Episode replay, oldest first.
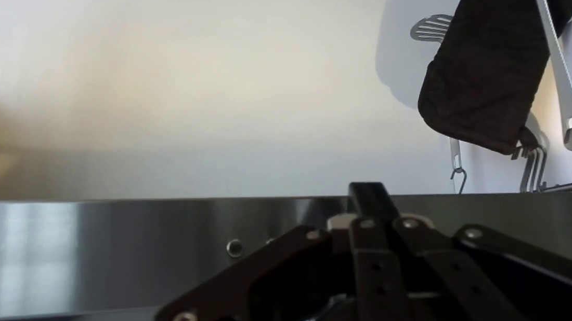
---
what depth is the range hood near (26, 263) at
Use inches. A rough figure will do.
Approx. 7 inches
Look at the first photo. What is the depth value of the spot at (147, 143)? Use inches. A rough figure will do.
Approx. 26 inches
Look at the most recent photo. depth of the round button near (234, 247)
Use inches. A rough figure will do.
Approx. 7 inches
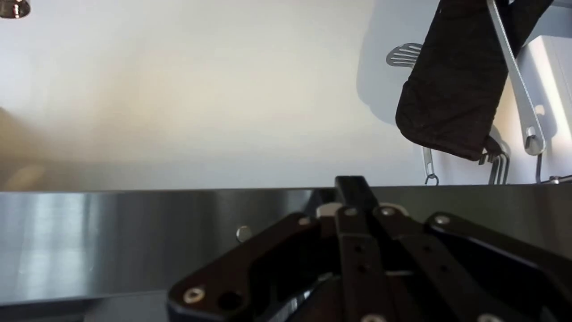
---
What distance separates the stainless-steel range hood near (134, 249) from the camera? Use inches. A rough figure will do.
Approx. 6 inches
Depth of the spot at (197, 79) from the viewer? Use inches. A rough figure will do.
Approx. 27 inches
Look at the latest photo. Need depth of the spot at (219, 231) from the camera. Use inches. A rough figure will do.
Approx. 7 inches
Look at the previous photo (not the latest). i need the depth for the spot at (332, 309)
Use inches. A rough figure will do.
Approx. 4 inches
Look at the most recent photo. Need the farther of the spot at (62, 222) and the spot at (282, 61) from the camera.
The spot at (282, 61)
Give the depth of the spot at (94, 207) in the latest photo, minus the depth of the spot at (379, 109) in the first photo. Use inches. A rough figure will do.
-23 inches
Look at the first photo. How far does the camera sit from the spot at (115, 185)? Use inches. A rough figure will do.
Approx. 26 inches
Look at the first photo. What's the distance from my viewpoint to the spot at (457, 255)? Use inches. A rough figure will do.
Approx. 4 inches
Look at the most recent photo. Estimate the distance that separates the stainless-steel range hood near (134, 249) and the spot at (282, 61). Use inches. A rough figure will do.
Approx. 25 inches
